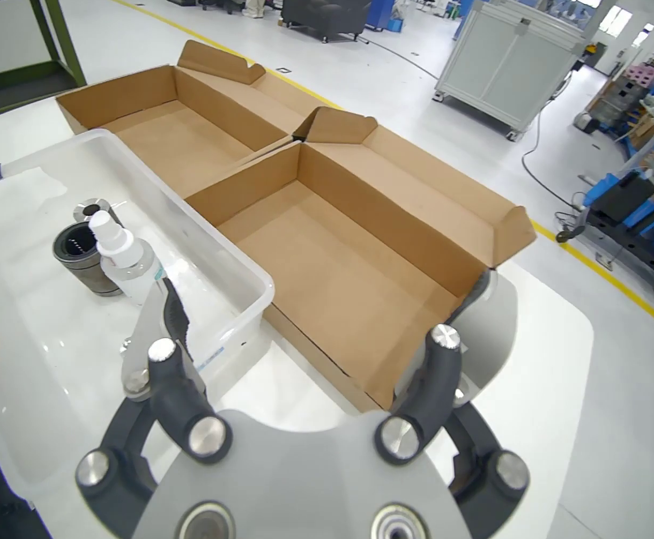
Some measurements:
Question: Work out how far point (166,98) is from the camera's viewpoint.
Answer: The depth is 46.6 cm.

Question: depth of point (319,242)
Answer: I'd say 36.1 cm.

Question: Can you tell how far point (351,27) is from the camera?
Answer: Depth: 271.2 cm.

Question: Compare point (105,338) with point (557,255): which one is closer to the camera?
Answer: Point (105,338) is the nearer one.

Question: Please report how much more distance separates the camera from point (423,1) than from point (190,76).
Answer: Around 410.1 cm deeper.

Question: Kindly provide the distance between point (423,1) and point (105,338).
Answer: roughly 713.1 cm

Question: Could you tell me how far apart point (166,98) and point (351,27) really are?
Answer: 335.2 cm or so.

